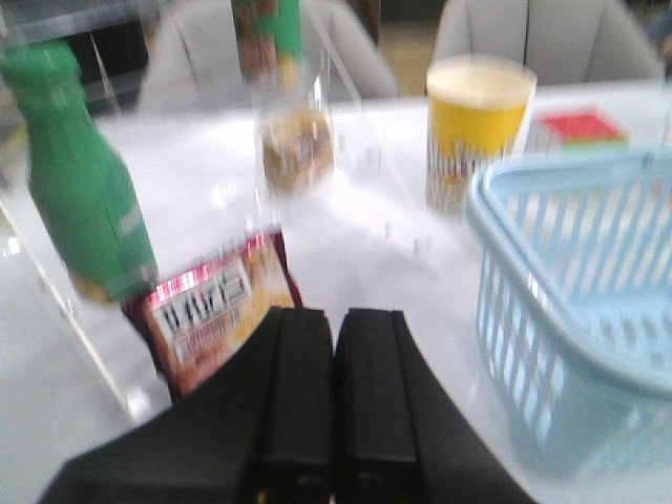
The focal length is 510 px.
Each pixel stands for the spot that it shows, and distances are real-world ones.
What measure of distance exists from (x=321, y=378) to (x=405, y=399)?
1.5 centimetres

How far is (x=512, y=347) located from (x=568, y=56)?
899 millimetres

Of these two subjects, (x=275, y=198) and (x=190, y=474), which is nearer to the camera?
(x=190, y=474)

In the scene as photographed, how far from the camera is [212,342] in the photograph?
418 millimetres

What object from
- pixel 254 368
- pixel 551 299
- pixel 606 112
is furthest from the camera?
pixel 606 112

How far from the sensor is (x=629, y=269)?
0.510m

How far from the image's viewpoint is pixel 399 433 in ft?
0.248

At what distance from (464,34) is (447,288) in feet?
2.376

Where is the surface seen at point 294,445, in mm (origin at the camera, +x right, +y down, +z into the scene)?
(-6, 31, 73)

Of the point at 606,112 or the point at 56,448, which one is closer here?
the point at 56,448

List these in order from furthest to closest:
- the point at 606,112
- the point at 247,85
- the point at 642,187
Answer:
the point at 606,112 → the point at 247,85 → the point at 642,187

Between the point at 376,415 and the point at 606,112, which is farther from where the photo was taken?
the point at 606,112

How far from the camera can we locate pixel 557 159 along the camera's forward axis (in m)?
0.424

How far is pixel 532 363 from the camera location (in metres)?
0.368

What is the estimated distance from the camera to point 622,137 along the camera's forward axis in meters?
0.647

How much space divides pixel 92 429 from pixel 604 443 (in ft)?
1.306

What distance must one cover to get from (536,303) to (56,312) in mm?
488

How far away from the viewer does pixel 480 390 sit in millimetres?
466

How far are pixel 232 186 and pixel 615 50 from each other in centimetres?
83.1

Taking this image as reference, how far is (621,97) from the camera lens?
92.8 cm

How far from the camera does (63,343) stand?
0.520 meters

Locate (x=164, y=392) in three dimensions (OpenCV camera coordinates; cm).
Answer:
(-15.6, 14.8, 46.9)

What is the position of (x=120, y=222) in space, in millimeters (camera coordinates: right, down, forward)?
(-156, -5, 372)
